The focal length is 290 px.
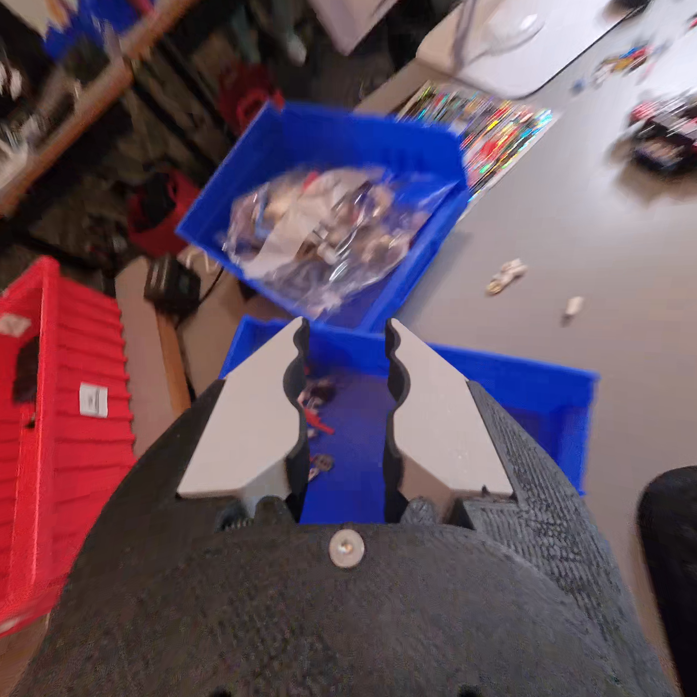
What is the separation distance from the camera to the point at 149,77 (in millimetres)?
1571

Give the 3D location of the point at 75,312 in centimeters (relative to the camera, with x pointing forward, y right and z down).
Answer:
(41.1, -38.4, -5.1)

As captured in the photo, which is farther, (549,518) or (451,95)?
(451,95)

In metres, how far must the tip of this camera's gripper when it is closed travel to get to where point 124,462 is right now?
0.373

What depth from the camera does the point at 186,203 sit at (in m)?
1.475

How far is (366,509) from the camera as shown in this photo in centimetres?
28.7

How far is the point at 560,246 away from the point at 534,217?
4.3 centimetres

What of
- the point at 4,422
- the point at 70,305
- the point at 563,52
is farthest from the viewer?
the point at 4,422

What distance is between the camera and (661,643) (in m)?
0.194

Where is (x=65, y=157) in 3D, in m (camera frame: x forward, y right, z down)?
(1.213, -1.174, -0.791)

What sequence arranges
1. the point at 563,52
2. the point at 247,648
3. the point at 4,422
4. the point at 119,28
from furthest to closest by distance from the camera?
the point at 119,28, the point at 4,422, the point at 563,52, the point at 247,648

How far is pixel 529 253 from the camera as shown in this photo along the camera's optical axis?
30.2cm

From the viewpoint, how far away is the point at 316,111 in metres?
0.341

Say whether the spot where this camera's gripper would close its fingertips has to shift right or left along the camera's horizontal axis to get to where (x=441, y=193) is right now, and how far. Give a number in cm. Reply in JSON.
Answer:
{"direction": "right", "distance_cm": 8.9}

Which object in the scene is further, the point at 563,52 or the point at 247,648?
the point at 563,52

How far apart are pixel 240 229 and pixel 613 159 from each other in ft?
1.325

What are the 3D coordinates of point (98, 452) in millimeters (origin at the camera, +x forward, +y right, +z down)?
(338, -289, 120)

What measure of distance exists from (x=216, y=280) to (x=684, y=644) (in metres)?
0.597

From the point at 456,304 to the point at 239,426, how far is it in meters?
0.287

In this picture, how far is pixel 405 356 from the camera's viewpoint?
0.344ft

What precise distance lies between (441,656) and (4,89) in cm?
228.8

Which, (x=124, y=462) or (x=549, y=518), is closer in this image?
(x=549, y=518)

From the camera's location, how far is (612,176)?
0.957ft

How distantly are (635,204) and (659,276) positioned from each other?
77mm

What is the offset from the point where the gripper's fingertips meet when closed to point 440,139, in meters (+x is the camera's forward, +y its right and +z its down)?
(0.117, 0.085, -0.178)

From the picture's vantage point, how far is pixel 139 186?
61.79 inches

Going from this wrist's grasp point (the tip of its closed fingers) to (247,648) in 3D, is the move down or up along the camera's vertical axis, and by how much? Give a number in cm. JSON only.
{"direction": "down", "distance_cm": 5.5}
